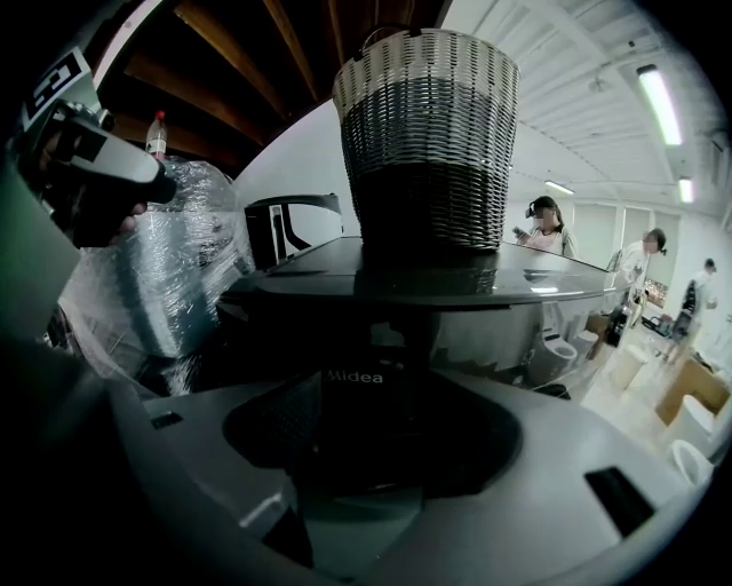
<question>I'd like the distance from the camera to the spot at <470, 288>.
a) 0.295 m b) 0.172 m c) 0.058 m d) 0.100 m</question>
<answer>d</answer>
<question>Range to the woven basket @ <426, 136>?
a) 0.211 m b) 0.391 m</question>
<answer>a</answer>
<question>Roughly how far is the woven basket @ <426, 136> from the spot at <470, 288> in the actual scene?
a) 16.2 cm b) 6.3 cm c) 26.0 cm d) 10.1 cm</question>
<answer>c</answer>
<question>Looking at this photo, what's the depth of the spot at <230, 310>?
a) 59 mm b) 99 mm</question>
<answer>b</answer>
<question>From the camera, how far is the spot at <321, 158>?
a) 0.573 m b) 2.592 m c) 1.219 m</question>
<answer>c</answer>
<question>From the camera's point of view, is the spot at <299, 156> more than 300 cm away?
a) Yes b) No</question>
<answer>b</answer>
